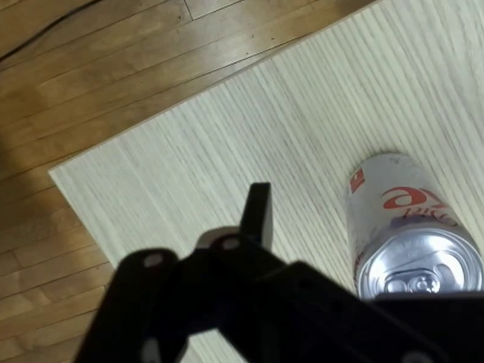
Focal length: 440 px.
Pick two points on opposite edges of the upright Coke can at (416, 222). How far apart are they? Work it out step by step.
Actual size ≈ 5.4 cm
Edge pixels: (347, 233), (458, 217)
Size in pixels = √((458 − 347)² + (233 − 217)²) = 112 px
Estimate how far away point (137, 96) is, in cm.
101.4
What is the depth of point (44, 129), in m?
1.043
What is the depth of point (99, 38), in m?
0.981
